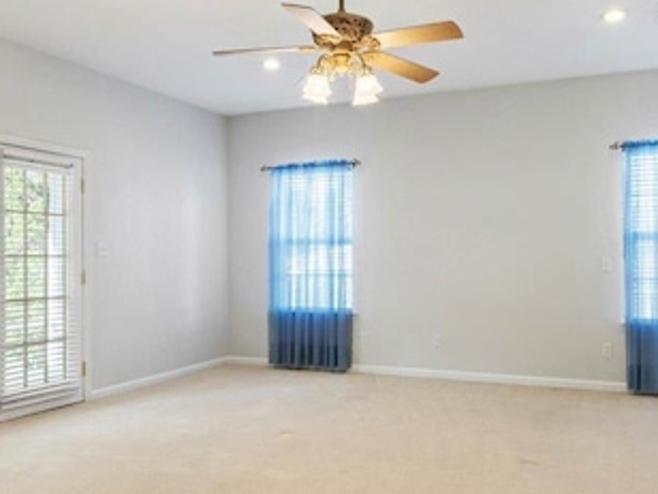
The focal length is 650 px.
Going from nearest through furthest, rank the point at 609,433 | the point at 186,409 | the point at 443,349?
1. the point at 609,433
2. the point at 186,409
3. the point at 443,349

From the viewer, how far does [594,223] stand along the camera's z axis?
605 centimetres

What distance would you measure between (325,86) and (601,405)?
12.1 ft

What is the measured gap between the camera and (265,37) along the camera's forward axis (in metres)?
4.99

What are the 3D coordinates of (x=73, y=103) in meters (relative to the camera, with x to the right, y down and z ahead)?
(-2.19, -1.23, 5.71)

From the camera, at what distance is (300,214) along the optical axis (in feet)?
23.8

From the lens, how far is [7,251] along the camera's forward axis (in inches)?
201

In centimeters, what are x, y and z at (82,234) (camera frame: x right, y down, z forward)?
(-215, -11, 577)

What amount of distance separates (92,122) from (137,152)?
60 cm

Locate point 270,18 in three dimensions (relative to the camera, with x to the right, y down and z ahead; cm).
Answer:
(-41, -160, 462)

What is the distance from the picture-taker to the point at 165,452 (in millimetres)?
4242

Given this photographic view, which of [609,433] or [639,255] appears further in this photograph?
[639,255]

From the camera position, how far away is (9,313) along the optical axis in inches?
201

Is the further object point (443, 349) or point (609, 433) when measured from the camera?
point (443, 349)

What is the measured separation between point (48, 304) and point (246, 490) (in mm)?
2814

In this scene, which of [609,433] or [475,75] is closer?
[609,433]

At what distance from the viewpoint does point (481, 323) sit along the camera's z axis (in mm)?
6477

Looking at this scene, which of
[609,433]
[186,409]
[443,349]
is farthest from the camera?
[443,349]

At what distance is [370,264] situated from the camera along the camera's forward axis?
6976 mm

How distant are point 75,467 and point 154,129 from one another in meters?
3.68

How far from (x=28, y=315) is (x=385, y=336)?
345cm

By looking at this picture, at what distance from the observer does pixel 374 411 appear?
530 cm

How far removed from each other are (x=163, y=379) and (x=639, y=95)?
5.33m
